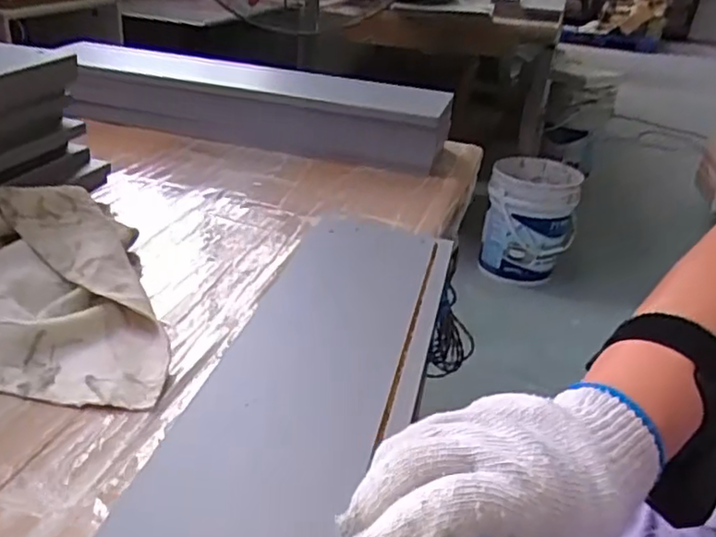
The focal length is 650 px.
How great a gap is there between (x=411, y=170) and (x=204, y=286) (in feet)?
1.32

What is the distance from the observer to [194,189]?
746 millimetres

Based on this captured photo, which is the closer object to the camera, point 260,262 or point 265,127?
point 260,262

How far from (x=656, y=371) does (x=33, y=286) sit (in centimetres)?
42.5

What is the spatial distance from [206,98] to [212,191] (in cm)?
19.9

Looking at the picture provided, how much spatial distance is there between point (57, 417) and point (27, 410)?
0.02 meters

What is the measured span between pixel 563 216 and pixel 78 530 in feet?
7.68

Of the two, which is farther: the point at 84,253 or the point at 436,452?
the point at 84,253

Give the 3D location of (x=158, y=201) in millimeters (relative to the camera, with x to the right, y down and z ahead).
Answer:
(-215, -70, 690)

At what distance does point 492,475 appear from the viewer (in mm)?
240

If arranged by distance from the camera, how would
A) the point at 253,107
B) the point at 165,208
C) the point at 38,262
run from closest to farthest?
the point at 38,262
the point at 165,208
the point at 253,107

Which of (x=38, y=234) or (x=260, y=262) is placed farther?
(x=260, y=262)

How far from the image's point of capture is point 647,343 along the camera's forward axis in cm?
33.1

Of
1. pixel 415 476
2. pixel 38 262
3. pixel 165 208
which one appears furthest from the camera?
pixel 165 208

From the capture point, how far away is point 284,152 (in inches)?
34.73

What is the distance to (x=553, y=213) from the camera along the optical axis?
7.978 feet

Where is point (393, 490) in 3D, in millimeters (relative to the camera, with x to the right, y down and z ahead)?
(13, 86, 242)

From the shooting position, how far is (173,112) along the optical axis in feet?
3.00

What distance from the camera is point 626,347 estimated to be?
33.6cm

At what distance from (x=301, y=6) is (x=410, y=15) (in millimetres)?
379

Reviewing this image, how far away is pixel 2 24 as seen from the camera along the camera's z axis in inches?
50.59

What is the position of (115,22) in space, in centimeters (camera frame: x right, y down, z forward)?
(-65.4, -65.1, 178.5)

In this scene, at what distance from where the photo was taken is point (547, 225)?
244.3 centimetres
